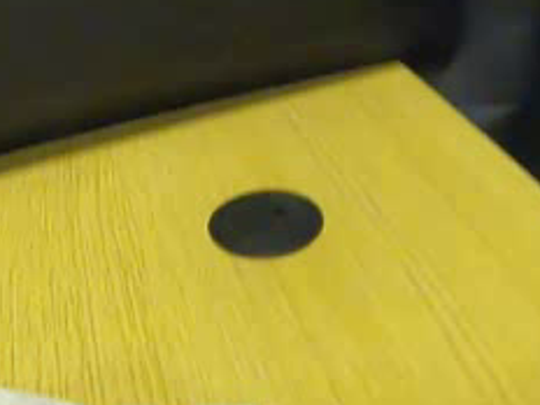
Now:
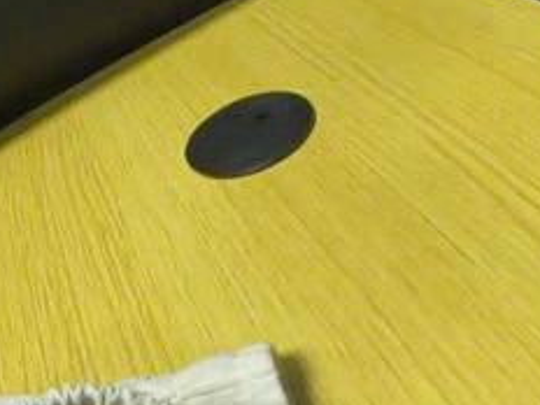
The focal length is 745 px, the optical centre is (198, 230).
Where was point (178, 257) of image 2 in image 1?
[186, 312]
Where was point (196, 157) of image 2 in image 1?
[216, 230]
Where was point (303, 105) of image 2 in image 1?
[315, 212]
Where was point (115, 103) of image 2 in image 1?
[151, 156]
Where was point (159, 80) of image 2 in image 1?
[193, 147]
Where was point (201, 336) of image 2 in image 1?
[196, 384]
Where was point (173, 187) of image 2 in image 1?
[191, 250]
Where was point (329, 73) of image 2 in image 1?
[341, 188]
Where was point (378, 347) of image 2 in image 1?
out of view
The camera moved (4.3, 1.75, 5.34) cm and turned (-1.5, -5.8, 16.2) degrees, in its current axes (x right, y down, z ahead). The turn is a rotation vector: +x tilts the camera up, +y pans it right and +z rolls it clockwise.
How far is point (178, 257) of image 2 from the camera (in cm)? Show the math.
Match in image 1: (186, 312)
Lens distortion: too large to triangulate
Depth ≈ 25.8 cm
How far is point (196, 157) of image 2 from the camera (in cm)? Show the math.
Match in image 1: (216, 230)
Lens distortion: too large to triangulate
Depth ≈ 29.7 cm
